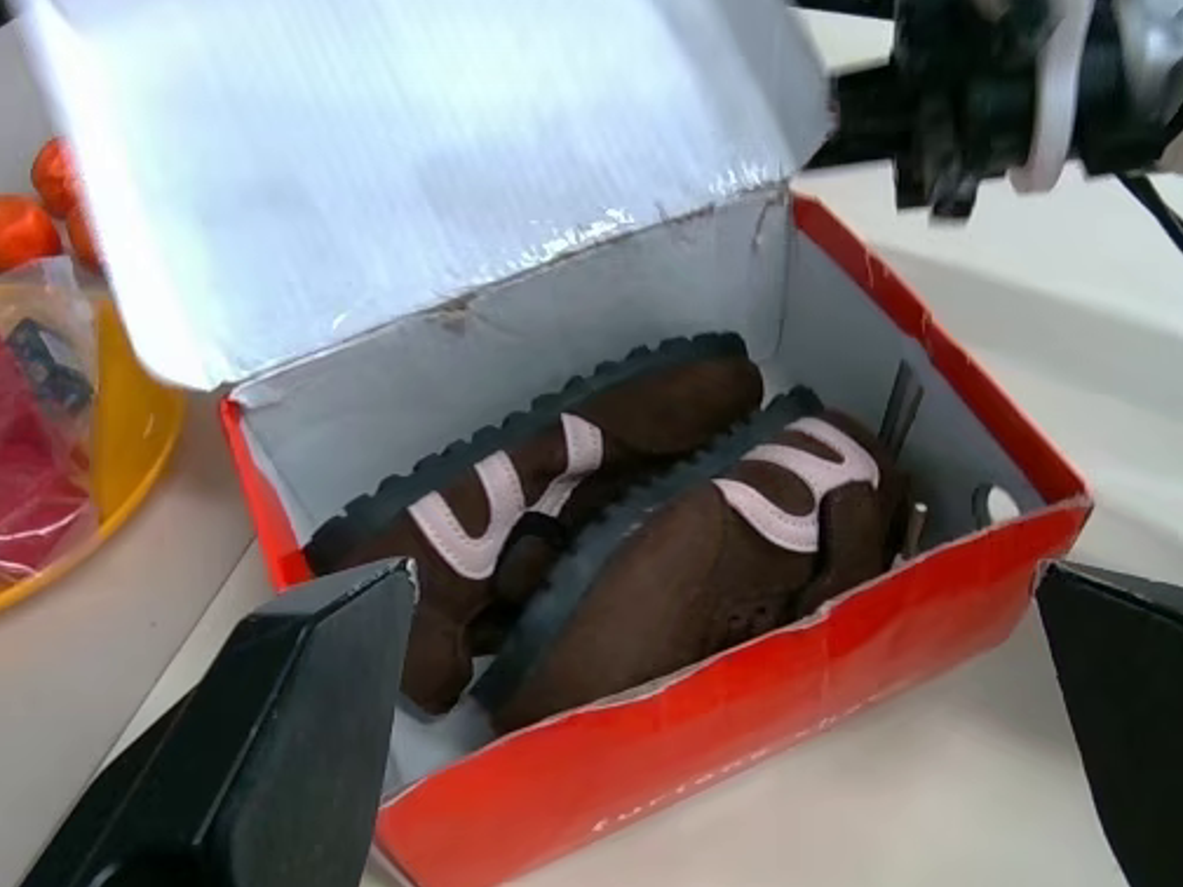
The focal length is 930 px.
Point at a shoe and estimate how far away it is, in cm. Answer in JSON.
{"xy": [775, 522], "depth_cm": 26.8}
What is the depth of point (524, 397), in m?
0.335
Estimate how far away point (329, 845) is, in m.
0.076
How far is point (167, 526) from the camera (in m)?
0.353
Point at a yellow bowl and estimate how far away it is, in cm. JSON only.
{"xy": [139, 414], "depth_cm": 37.5}
